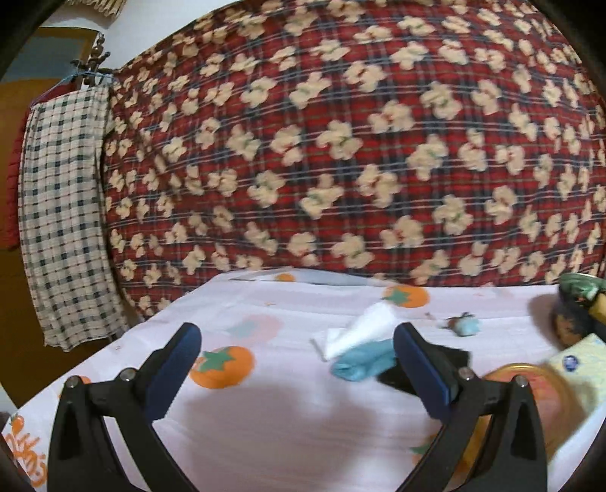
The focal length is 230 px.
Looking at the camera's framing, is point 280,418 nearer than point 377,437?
No

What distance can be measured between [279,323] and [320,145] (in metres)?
0.307

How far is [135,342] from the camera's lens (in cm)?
28.0

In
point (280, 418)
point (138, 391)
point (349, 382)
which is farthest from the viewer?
point (349, 382)

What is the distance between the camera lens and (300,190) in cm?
41.2

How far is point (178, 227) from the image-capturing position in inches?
23.39

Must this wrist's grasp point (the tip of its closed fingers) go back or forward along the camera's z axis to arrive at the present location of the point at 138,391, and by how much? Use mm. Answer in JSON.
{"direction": "back", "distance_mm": 74}

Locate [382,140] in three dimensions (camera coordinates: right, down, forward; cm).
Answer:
(14.6, -20.1, 33.5)

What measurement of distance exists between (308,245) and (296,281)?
87 millimetres

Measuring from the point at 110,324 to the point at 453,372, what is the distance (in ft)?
3.207

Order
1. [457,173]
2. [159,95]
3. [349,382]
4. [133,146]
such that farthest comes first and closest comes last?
[133,146]
[159,95]
[457,173]
[349,382]

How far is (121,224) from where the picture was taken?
620 millimetres

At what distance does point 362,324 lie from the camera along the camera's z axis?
269mm

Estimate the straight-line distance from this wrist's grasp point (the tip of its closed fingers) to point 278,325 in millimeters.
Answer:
222

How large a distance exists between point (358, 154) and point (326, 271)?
23.4 centimetres

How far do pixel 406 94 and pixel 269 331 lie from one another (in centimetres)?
45.1

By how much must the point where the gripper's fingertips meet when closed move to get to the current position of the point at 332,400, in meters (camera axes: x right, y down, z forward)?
(0.036, 0.103, 0.063)

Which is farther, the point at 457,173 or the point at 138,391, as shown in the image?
the point at 457,173

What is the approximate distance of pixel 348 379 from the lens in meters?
0.216

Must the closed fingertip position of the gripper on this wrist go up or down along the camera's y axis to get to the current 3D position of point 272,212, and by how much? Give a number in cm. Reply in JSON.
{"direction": "up", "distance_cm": 12.6}

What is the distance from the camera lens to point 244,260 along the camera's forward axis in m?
0.551

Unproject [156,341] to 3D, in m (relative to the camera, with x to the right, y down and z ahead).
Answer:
(-0.213, 0.126, 0.290)

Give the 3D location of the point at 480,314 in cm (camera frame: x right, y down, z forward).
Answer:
(30.2, 9.1, 28.4)

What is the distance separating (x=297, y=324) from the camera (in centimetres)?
34.2

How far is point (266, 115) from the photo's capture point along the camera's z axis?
0.381m

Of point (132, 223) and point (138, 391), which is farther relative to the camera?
point (132, 223)

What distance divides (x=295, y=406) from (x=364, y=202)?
0.328m
